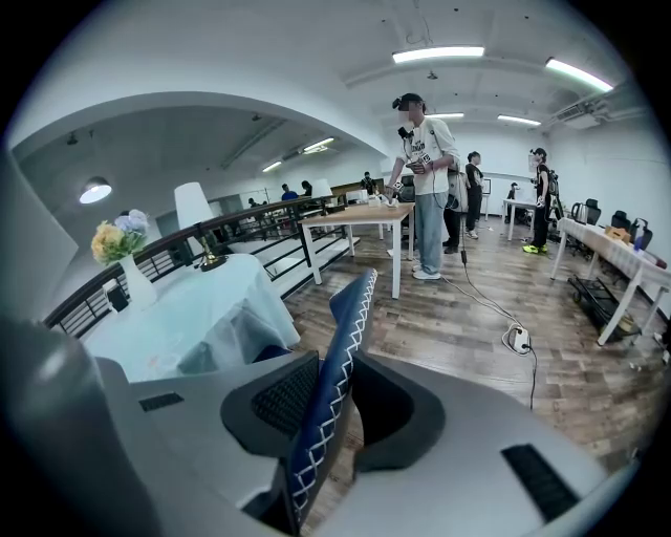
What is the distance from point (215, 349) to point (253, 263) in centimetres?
36.5

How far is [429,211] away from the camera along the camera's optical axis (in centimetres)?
127.7

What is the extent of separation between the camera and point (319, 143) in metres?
4.237

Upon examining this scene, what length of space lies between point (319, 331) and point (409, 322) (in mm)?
700

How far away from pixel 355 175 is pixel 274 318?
235.14 inches

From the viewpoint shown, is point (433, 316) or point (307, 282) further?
point (307, 282)

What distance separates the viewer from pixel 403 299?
1.363 m

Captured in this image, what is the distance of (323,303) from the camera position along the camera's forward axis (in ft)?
5.019

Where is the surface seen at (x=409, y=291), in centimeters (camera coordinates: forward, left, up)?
(145.2, -72.3, -17.4)

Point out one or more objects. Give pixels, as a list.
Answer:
- chair (351, 315)

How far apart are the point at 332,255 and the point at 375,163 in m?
4.435

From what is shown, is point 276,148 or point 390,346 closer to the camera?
point 390,346

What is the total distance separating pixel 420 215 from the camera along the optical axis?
1.398 m

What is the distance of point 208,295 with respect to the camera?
379 millimetres

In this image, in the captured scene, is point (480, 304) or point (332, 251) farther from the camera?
point (332, 251)

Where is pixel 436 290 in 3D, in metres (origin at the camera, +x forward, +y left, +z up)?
(1.379, -0.985, -0.163)

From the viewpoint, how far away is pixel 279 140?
400.9 cm

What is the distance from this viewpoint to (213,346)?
0.801 ft
